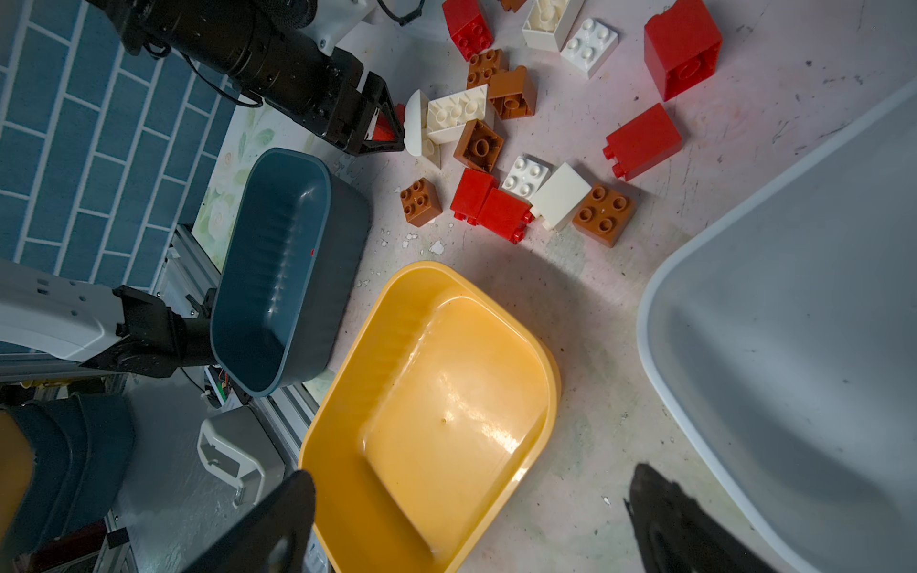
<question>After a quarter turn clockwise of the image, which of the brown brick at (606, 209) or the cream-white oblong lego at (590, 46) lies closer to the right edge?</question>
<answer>the cream-white oblong lego</answer>
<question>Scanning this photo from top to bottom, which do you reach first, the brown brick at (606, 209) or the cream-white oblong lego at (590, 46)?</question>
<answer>the cream-white oblong lego</answer>
